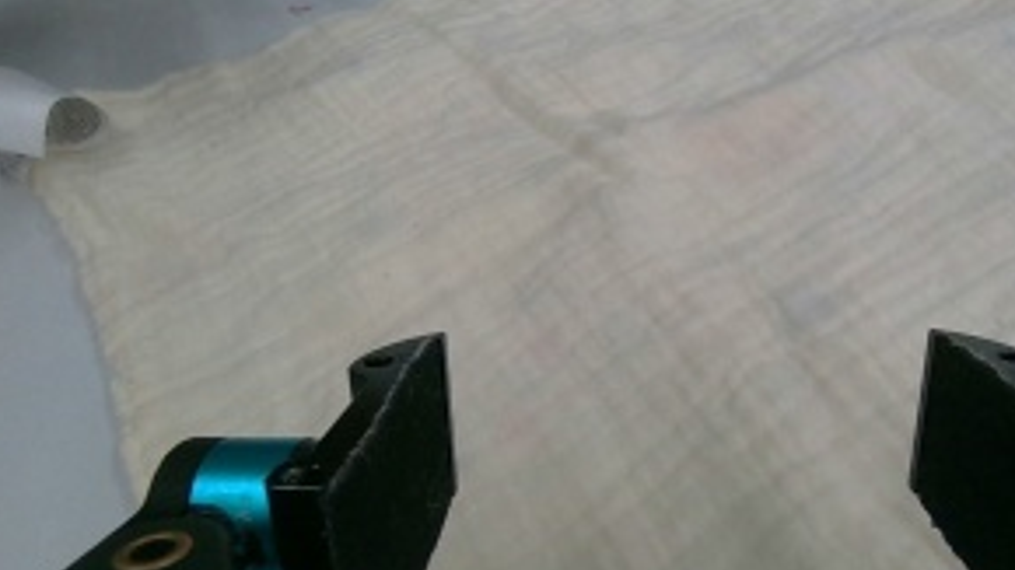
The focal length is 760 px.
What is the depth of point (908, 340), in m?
0.172
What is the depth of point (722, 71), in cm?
23.9
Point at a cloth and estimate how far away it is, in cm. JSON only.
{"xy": [687, 288], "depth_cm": 18.7}
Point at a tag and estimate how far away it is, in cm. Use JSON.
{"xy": [8, 113], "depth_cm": 22.9}
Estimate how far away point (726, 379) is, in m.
0.170
